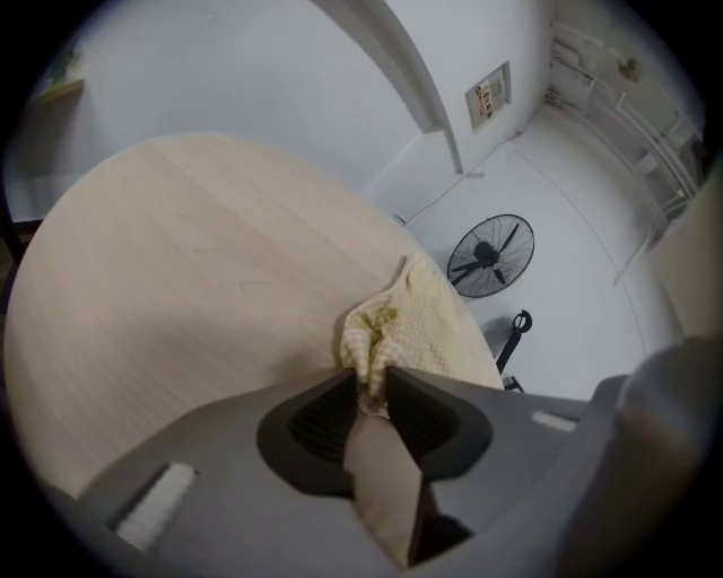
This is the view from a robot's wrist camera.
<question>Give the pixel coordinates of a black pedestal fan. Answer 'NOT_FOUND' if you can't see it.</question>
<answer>(489, 255)</answer>
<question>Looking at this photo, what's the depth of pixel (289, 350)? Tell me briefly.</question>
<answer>Estimated at 10.0 cm.</answer>
